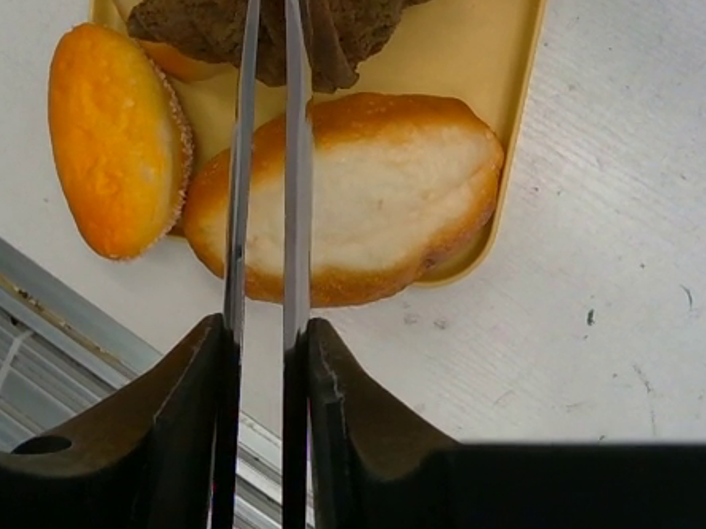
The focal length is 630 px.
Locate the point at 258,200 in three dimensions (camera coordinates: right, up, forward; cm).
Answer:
(-4.0, 2.7, 26.1)

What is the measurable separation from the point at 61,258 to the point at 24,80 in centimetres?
10.2

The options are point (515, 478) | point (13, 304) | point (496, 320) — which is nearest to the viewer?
point (515, 478)

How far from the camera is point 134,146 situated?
10.78 inches

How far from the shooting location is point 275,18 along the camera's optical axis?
0.591 ft

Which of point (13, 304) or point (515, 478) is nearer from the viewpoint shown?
point (515, 478)

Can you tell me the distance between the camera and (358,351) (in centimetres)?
33.9

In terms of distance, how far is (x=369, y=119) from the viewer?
0.259 metres

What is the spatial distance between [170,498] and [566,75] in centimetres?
28.1

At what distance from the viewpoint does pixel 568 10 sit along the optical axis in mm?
300

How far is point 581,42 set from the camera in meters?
0.301

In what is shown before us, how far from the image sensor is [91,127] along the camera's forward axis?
0.274 metres

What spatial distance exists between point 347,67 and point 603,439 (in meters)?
0.240

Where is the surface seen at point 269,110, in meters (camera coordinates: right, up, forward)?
(-0.040, 0.074, 0.294)

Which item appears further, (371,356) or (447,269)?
(371,356)

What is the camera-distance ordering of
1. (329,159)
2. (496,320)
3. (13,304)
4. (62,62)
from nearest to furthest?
(329,159) < (62,62) < (496,320) < (13,304)

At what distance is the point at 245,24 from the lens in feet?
0.588

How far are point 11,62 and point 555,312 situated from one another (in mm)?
323

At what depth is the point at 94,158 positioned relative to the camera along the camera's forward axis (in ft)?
0.893

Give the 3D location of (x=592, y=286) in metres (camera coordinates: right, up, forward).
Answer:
(0.118, -0.011, 0.320)

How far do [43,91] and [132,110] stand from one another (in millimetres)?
94

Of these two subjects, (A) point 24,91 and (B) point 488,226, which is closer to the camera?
(B) point 488,226

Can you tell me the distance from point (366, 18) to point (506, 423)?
228mm
